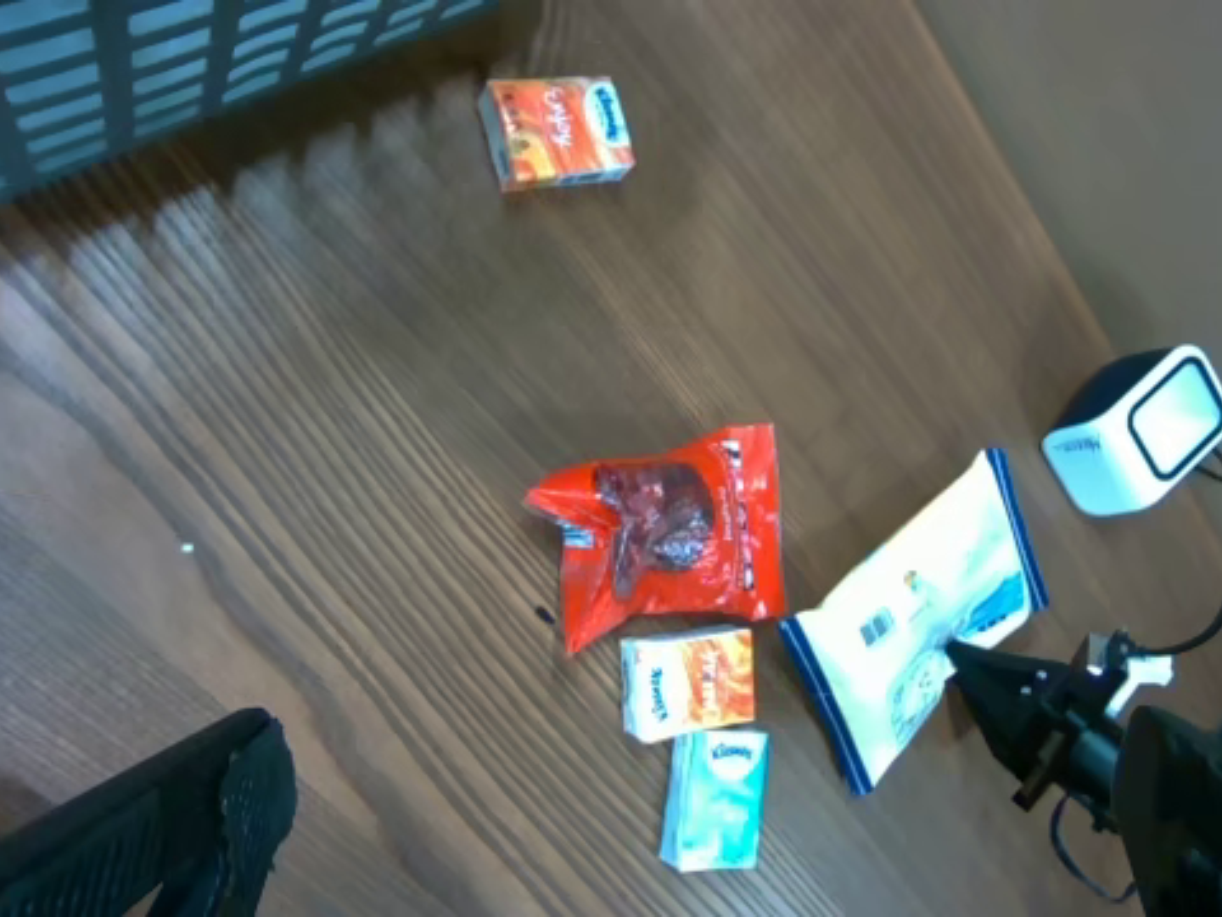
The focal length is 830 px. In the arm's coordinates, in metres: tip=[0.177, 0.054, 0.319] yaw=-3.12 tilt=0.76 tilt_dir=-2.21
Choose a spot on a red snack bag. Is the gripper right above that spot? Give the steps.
Red snack bag: at (670, 518)
Where the gripper would land: (337, 602)
Error right in the picture: about 0.151 m
Error up in the picture: about 0.043 m
Picture right, in the arm's axes = (cos(yaw), sin(yaw)) = (cos(-3.12), sin(-3.12)) = (-1.000, -0.022)
Picture up, in the arm's axes = (-sin(yaw), cos(yaw)) = (0.022, -1.000)
Move = error right * picture right + error up * picture up = 0.151 * (-1.000, -0.022) + 0.043 * (0.022, -1.000) = (-0.150, -0.046) m
Goal = tip + move = (0.177, 0.054) + (-0.150, -0.046) = (0.027, 0.008) m
Length of the move = sqrt((-0.150)^2 + (-0.046)^2) = 0.157 m
Lined up (within 0.02 m)? 0.157 >= 0.02, so no
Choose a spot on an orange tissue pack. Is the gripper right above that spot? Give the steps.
Orange tissue pack: at (553, 118)
Where the gripper would land: (337, 602)
Error right in the picture: about 0.087 m
Error up in the picture: about 0.252 m
Picture right, in the arm's axes = (cos(yaw), sin(yaw)) = (cos(-3.12), sin(-3.12)) = (-1.000, -0.022)
Picture up, in the arm's axes = (-sin(yaw), cos(yaw)) = (0.022, -1.000)
Move = error right * picture right + error up * picture up = 0.087 * (-1.000, -0.022) + 0.252 * (0.022, -1.000) = (-0.081, -0.254) m
Goal = tip + move = (0.177, 0.054) + (-0.081, -0.254) = (0.096, -0.200) m
Length of the move = sqrt((-0.081)^2 + (-0.254)^2) = 0.267 m
Lined up (within 0.02 m)? 0.267 >= 0.02, so no
